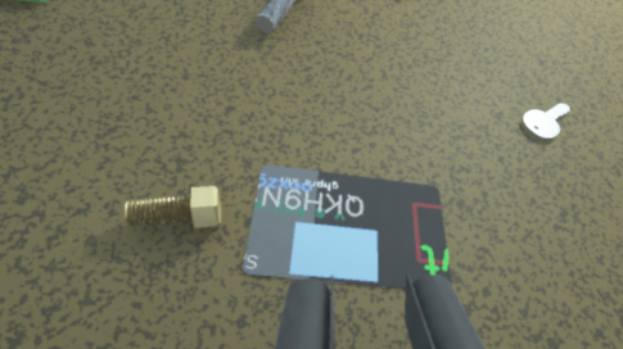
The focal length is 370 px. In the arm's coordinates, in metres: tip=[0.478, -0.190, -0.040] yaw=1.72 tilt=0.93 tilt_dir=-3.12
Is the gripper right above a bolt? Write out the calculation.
Bolt: at (177, 209)
Where the gripper would land, going straight down: (349, 326)
Error right in the image ≈ -0.067 m
Error up in the image ≈ 0.039 m
Image right, in the arm's axes = (cos(yaw), sin(yaw)) = (cos(1.72), sin(1.72)) = (-0.149, 0.989)
Image up, in the arm's axes = (-sin(yaw), cos(yaw)) = (-0.989, -0.149)
Move = error right × image right + error up × image up = -0.067 × (-0.149, 0.989) + 0.039 × (-0.989, -0.149) = (-0.029, -0.072) m
Goal = tip + move = (0.478, -0.190) + (-0.029, -0.072) = (0.449, -0.262) m
Length of the move = √((-0.029)² + (-0.072)²) = 0.078 m
Lined up (within 0.02 m)? 0.078 ≥ 0.02, so no
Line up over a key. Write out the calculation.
Key: at (544, 122)
Where the gripper would land, going straight down: (349, 326)
Error right in the image ≈ 0.121 m
Error up in the image ≈ 0.118 m
Image right, in the arm's axes = (cos(yaw), sin(yaw)) = (cos(1.72), sin(1.72)) = (-0.149, 0.989)
Image up, in the arm's axes = (-sin(yaw), cos(yaw)) = (-0.989, -0.149)
Move = error right × image right + error up × image up = 0.121 × (-0.149, 0.989) + 0.118 × (-0.989, -0.149) = (-0.135, 0.102) m
Goal = tip + move = (0.478, -0.190) + (-0.135, 0.102) = (0.343, -0.088) m
Length of the move = √((-0.135)² + 0.102²) = 0.169 m
Lined up already (within 0.02 m)? 0.169 ≥ 0.02, so no
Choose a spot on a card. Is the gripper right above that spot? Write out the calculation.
Card: at (344, 229)
Where the gripper would land, going straight down: (349, 326)
Error right in the image ≈ -0.001 m
Error up in the image ≈ 0.042 m
Image right, in the arm's axes = (cos(yaw), sin(yaw)) = (cos(1.72), sin(1.72)) = (-0.149, 0.989)
Image up, in the arm's axes = (-sin(yaw), cos(yaw)) = (-0.989, -0.149)
Move = error right × image right + error up × image up = -0.001 × (-0.149, 0.989) + 0.042 × (-0.989, -0.149) = (-0.041, -0.007) m
Goal = tip + move = (0.478, -0.190) + (-0.041, -0.007) = (0.437, -0.197) m
Length of the move = √((-0.041)² + (-0.007)²) = 0.042 m
Lined up (within 0.02 m)? 0.042 ≥ 0.02, so no
